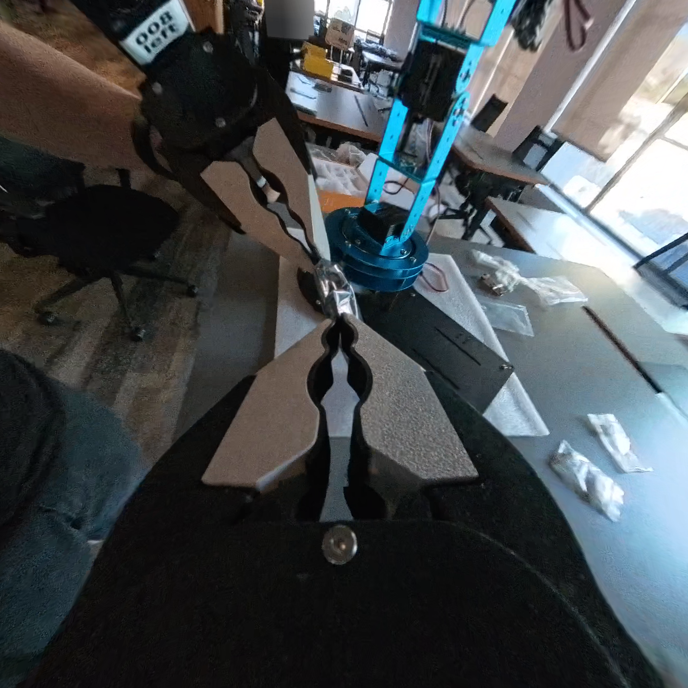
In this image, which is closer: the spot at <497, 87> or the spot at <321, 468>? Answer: The spot at <321, 468>.
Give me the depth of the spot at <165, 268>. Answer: 1.75 metres.
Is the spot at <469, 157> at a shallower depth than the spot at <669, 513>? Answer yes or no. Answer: No.
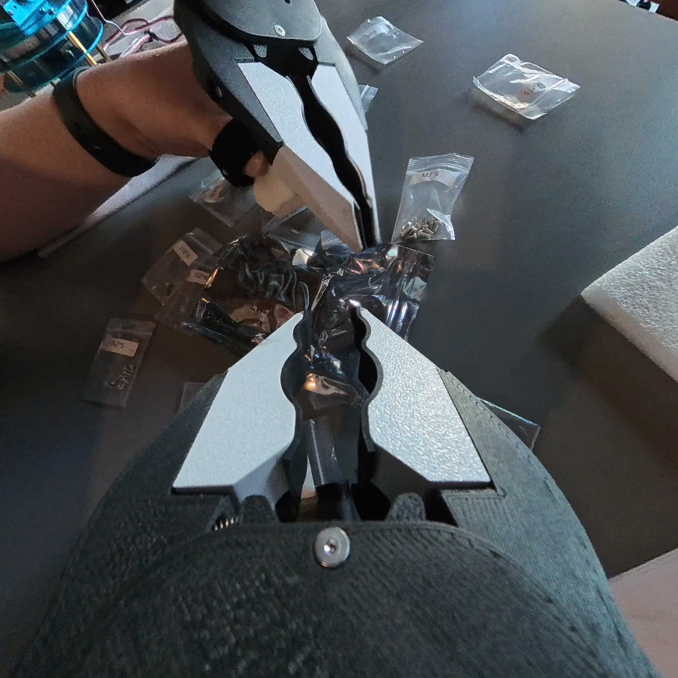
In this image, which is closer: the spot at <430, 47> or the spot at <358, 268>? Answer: The spot at <358, 268>.
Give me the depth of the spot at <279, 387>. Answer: 0.09 metres.
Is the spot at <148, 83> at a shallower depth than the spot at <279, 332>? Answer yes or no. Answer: No.
